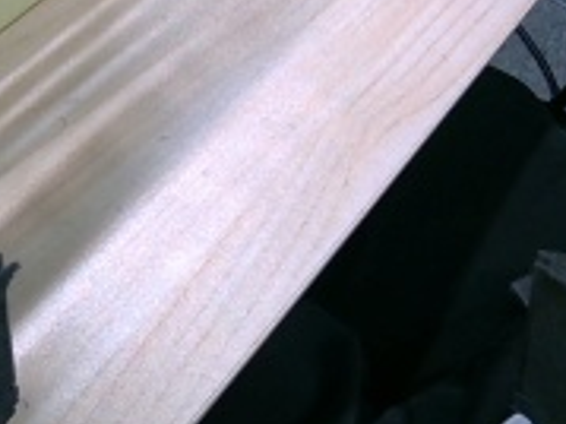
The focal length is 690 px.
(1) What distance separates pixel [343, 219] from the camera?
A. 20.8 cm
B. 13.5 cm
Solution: B.
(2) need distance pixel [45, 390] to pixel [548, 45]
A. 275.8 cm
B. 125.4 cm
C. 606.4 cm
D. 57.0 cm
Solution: B.
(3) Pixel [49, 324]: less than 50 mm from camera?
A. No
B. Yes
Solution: A.
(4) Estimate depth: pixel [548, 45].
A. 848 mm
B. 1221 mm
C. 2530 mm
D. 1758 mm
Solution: B.
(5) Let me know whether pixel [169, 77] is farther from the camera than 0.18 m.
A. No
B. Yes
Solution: A.
